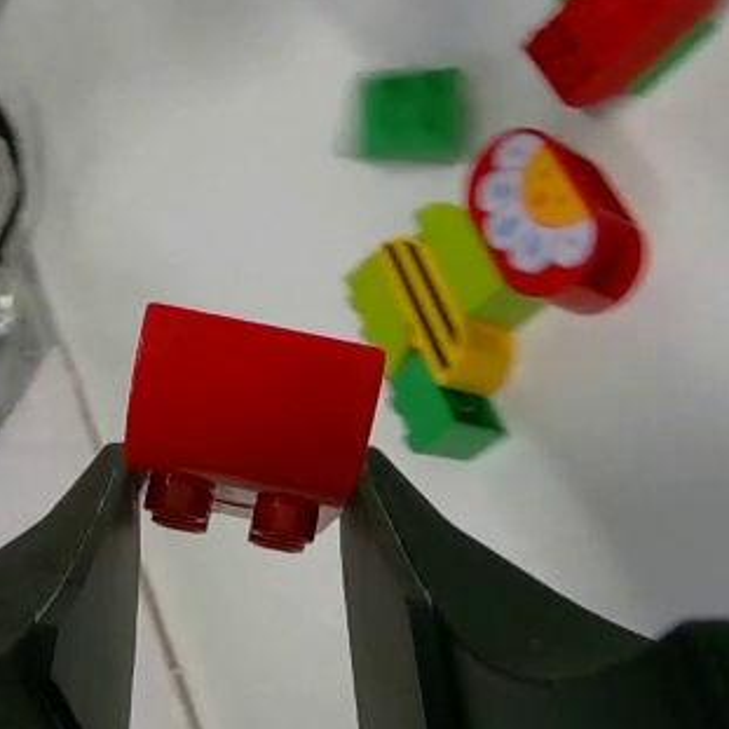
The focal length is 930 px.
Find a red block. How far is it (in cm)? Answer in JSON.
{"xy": [251, 416], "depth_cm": 12.0}
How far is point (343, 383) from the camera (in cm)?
11.9
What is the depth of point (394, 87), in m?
0.37
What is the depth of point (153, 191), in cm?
53.5
